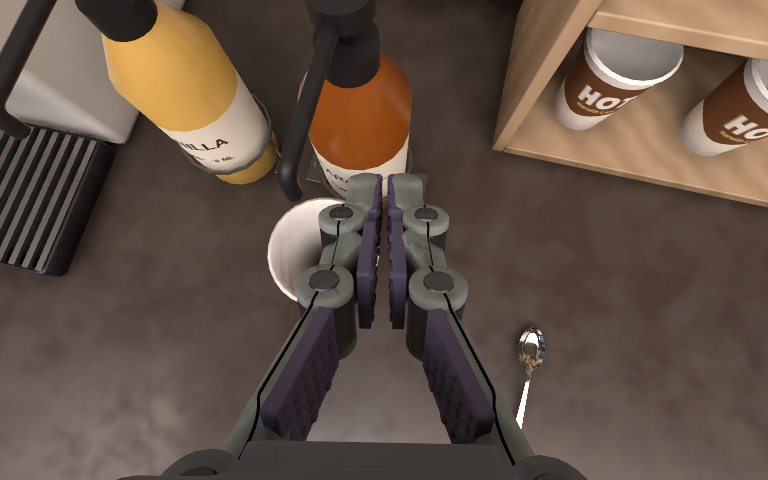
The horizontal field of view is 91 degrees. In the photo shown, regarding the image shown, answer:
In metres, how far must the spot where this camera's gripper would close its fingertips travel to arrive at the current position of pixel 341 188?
0.249

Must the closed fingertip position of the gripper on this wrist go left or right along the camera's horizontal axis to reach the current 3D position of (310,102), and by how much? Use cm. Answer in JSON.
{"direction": "left", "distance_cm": 3.7}

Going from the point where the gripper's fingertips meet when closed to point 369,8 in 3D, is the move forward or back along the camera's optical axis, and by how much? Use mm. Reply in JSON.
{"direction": "forward", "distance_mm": 57}

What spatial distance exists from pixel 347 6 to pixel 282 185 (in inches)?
3.84

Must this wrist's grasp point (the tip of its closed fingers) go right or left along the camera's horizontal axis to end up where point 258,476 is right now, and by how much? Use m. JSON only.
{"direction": "left", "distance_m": 0.017}

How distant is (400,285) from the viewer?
0.101 m

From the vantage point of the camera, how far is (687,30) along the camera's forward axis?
0.823 ft

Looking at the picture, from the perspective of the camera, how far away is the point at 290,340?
81 mm

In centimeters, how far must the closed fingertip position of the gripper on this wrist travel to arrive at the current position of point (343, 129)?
15.4

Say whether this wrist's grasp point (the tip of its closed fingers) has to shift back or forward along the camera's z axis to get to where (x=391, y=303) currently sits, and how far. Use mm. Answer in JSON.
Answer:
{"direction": "back", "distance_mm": 31}

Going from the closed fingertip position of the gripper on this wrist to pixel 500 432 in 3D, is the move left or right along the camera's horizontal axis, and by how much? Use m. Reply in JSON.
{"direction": "right", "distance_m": 0.022}

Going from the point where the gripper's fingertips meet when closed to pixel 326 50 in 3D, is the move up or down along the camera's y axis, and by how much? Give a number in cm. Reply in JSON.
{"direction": "up", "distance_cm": 9.0}

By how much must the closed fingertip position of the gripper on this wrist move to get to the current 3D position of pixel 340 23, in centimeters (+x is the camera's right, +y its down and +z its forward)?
(-2.3, -10.5, 5.6)

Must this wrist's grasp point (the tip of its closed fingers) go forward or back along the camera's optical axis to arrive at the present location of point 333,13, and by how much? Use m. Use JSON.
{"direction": "forward", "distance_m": 0.051}

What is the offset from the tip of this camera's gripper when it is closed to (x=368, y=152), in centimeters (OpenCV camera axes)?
(-1.2, -6.1, 15.2)

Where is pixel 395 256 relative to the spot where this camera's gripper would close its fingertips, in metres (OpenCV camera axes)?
(0.003, 0.012, -0.035)

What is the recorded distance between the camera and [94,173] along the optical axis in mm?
441

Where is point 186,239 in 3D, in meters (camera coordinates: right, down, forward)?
(-0.233, -0.001, 0.445)
